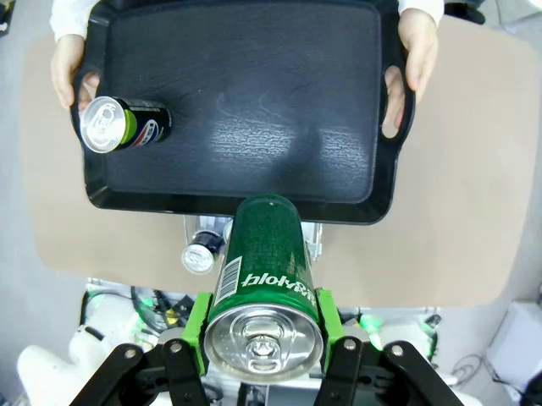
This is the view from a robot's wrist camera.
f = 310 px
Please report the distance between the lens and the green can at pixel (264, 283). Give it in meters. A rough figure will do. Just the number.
0.11
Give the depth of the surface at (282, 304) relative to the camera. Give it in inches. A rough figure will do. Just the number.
4
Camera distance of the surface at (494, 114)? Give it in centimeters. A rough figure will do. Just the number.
46
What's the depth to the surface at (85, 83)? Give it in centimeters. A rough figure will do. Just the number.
33
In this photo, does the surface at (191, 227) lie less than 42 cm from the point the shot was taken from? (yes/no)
No
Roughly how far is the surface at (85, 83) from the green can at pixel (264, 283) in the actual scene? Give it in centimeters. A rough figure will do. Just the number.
38
